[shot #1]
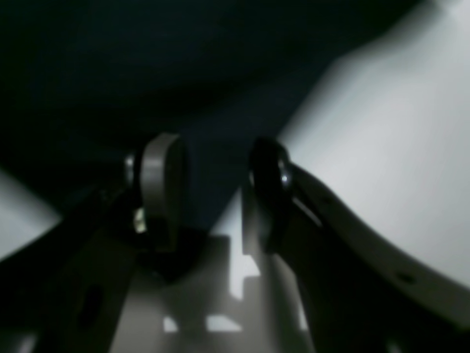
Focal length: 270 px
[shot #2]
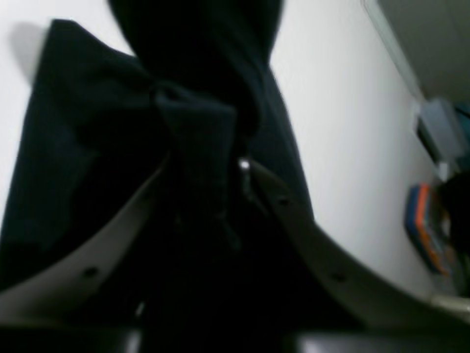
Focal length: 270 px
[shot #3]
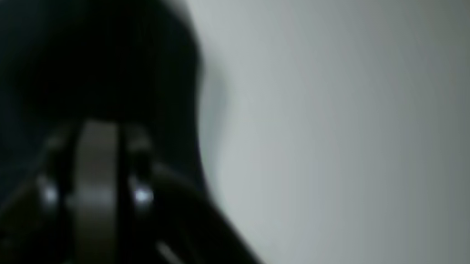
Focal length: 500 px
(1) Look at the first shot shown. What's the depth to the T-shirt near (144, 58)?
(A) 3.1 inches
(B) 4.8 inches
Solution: B
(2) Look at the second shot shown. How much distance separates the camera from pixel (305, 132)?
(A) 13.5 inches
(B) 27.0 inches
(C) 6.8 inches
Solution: A
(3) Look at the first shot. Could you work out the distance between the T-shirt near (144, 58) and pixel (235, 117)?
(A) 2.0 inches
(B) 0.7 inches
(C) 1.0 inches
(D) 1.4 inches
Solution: A
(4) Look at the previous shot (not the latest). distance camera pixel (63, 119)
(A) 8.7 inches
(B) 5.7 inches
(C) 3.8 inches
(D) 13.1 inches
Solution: B
